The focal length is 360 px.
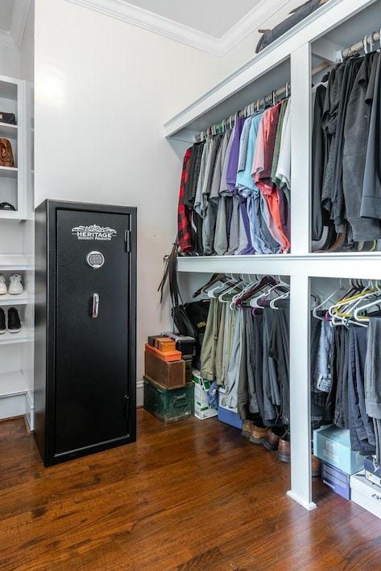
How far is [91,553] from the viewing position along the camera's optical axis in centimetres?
146

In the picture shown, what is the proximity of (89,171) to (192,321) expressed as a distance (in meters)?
1.39

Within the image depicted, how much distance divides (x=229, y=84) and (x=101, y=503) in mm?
2389

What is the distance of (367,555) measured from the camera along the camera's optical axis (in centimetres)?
149

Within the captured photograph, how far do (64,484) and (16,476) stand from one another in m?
0.30

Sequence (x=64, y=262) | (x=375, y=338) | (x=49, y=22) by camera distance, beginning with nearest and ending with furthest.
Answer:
(x=375, y=338)
(x=64, y=262)
(x=49, y=22)

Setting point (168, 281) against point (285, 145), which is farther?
point (168, 281)

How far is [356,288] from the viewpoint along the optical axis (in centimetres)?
200

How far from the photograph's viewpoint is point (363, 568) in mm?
1420

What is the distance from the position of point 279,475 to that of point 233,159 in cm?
178

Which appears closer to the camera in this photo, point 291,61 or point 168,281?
point 291,61

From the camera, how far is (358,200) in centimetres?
151

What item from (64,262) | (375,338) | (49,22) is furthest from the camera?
(49,22)

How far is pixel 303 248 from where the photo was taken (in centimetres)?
173

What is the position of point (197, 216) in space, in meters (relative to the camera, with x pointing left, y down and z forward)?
(-0.05, -0.53, 2.78)

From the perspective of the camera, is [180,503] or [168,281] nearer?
[180,503]

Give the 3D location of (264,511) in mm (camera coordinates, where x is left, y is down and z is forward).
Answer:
(-329, 1016, 1713)

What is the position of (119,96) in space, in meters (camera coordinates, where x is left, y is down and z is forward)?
(0.55, -1.47, 2.74)

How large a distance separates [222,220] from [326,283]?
30.2 inches

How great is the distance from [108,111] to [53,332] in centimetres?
174

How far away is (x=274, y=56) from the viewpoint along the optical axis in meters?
1.84

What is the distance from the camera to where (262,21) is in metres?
2.80

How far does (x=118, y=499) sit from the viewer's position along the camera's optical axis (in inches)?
70.2
